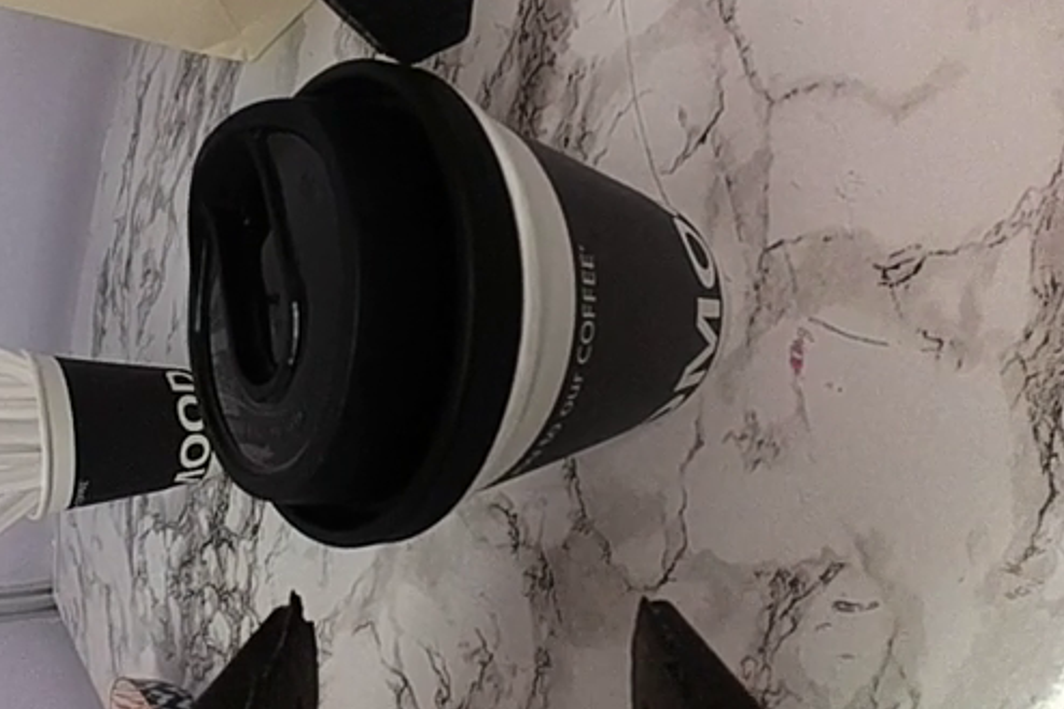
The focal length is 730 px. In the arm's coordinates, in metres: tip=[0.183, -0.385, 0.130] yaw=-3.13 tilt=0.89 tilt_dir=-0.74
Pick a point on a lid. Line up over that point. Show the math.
Lid: at (354, 242)
Spot straight below the gripper: (767, 494)
Gap right in the picture ≈ -0.014 m
Gap up in the picture ≈ 0.057 m
Picture right, in the arm's axes = (cos(yaw), sin(yaw)) = (cos(-3.13), sin(-3.13)) = (-1.000, -0.012)
Picture up, in the arm's axes = (-sin(yaw), cos(yaw)) = (0.012, -1.000)
Move = gap right · picture right + gap up · picture up = -0.014 · (-1.000, -0.012) + 0.057 · (0.012, -1.000) = (0.015, -0.057) m
Goal = tip + move = (0.183, -0.385) + (0.015, -0.057) = (0.198, -0.442) m
Length of the move = √(0.015² + (-0.057)²) = 0.059 m
Lined up before the move (within 0.02 m)? 0.059 ≥ 0.02, so no
